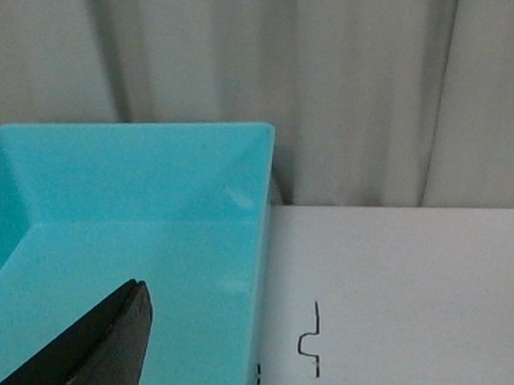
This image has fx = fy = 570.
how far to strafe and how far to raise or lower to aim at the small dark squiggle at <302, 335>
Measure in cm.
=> left 2.2 cm / down 25.5 cm
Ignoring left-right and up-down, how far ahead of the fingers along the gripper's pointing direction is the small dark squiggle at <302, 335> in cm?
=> 22.8 cm
